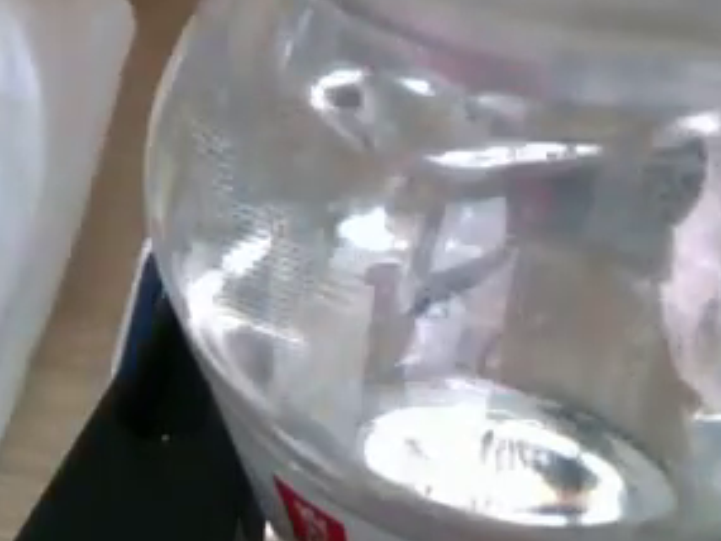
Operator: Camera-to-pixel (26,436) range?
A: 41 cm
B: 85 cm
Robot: A
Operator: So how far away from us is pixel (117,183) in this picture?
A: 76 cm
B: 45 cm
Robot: B
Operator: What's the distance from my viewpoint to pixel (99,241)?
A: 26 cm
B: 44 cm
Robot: B
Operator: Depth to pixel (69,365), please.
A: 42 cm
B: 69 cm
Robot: A
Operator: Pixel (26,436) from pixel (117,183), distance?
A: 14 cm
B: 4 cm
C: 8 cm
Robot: A
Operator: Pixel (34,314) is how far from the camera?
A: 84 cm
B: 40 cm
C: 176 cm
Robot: B
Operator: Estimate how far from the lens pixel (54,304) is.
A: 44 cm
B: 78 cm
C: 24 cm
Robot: A
